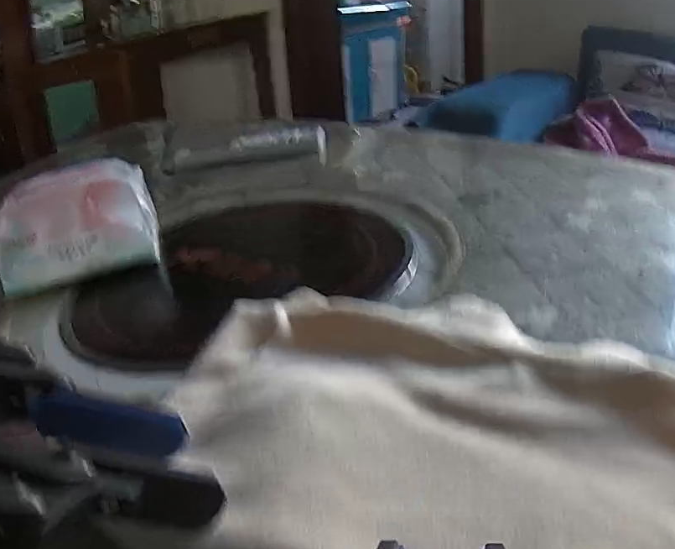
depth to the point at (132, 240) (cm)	42.6
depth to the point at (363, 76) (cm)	332.2
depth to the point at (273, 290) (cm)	37.4
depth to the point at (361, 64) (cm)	326.8
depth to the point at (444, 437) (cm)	20.4
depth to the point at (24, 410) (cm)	18.8
